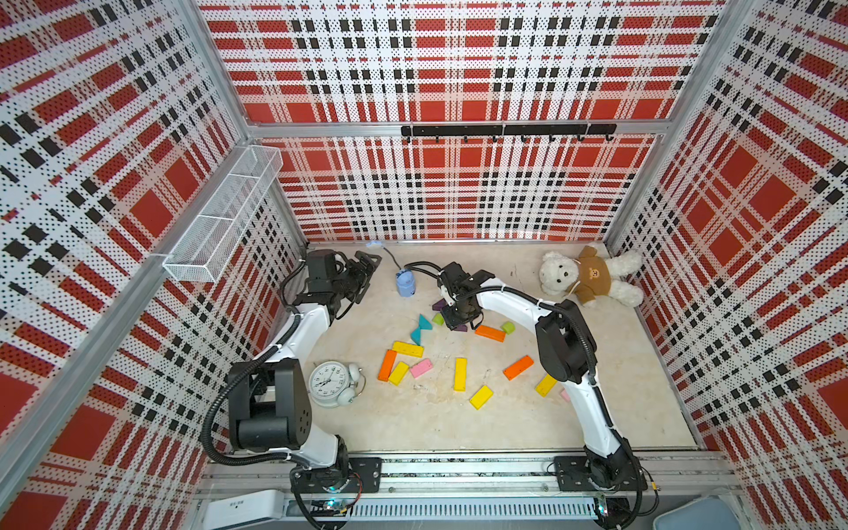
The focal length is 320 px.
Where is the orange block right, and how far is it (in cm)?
(513, 370), 90.8 cm
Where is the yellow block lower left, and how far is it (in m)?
(401, 369), 0.909 m
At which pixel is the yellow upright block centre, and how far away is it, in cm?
(461, 384), 88.1 cm
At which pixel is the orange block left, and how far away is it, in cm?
(389, 358), 93.5 cm
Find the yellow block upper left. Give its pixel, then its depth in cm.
(414, 350), 94.2 cm
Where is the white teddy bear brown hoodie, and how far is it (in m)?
(561, 275), 1.030 m
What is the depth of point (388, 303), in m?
1.08
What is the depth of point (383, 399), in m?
0.86
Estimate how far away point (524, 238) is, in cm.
127.8
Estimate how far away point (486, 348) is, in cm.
97.4
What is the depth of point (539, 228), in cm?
125.5
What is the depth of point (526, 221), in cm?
123.7
